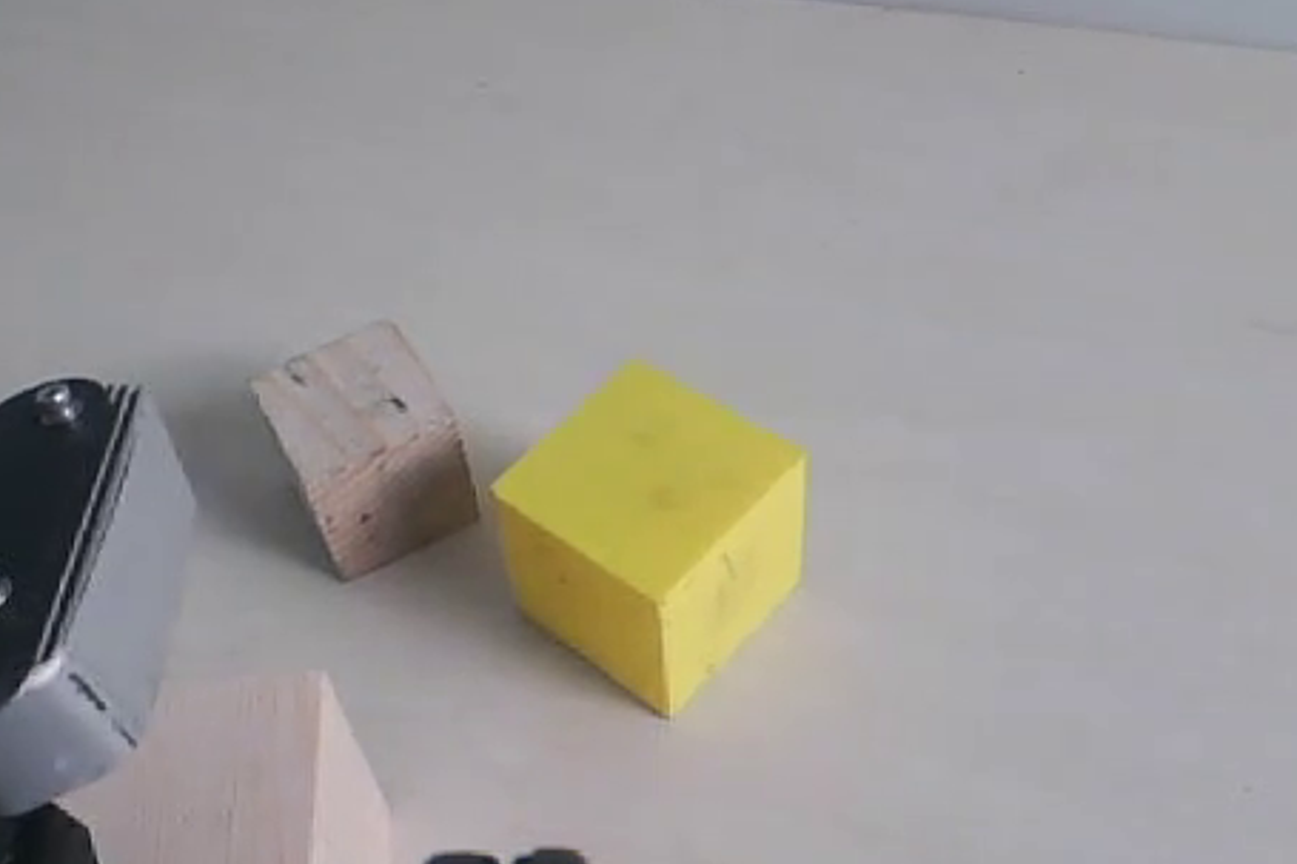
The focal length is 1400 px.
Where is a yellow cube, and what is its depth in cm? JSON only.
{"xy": [654, 514], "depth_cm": 36.1}
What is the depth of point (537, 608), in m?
0.410
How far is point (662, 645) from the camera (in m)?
0.363
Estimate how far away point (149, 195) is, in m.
0.571
